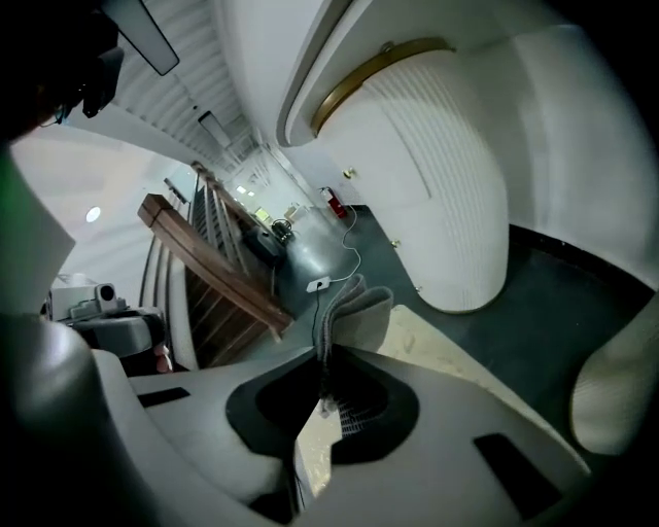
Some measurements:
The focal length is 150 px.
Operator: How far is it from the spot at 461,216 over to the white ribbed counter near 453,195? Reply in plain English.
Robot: The distance from the spot at 461,216 to the white ribbed counter near 453,195 is 2.1 in.
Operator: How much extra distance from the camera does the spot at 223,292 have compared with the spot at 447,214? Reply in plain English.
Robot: The offset in depth of the spot at 223,292 relative to the spot at 447,214 is 25.2 in.
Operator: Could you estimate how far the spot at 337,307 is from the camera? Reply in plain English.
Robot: Judging by eye, the spot at 337,307 is 4.4 in from the camera.
